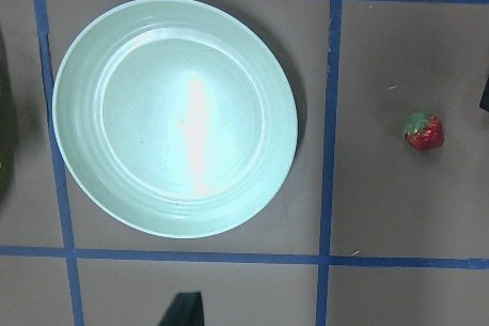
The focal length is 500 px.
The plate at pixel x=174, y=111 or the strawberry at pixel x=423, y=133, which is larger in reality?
The plate.
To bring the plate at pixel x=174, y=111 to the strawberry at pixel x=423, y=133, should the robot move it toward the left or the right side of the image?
Right.
